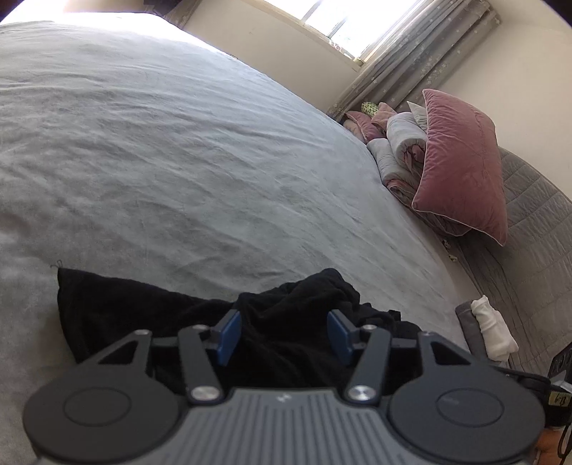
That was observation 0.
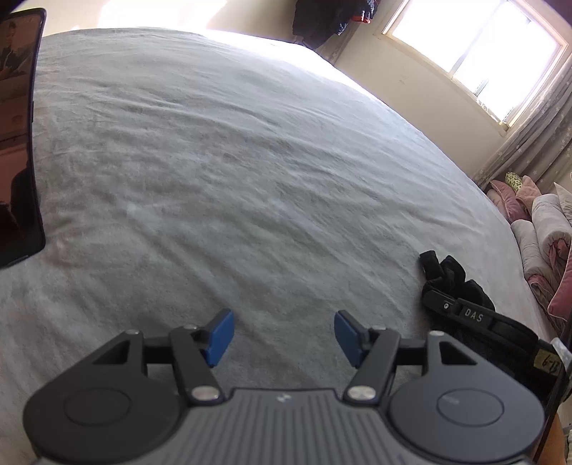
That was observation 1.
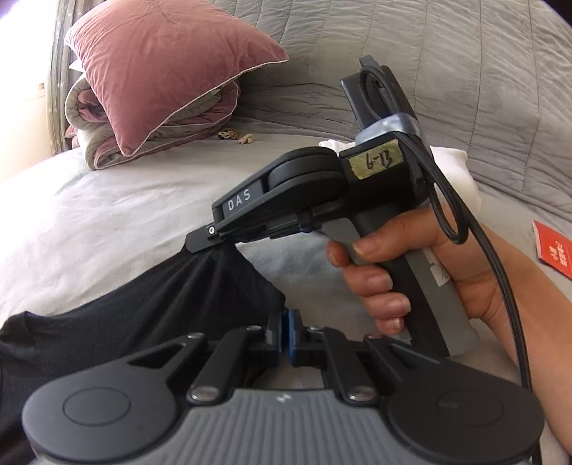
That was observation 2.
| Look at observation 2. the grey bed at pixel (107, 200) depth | 34.4 centimetres. |
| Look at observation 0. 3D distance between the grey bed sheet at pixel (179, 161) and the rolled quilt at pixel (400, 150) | 91.9 centimetres. |
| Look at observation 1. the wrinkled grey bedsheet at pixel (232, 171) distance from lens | 25.4 centimetres. |
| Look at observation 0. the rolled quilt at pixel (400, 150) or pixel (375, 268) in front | Pixel (375, 268). |
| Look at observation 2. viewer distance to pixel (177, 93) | 42.0 centimetres. |
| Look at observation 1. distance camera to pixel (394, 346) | 8.4 centimetres. |
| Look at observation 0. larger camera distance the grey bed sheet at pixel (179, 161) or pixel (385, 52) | Pixel (385, 52). |
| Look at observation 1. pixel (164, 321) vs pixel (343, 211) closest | Pixel (164, 321). |
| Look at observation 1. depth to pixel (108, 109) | 23.2 centimetres. |
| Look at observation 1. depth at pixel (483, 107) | 153.8 centimetres. |
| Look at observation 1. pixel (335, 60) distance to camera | 192.5 centimetres. |
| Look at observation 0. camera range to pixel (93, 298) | 13.0 centimetres. |
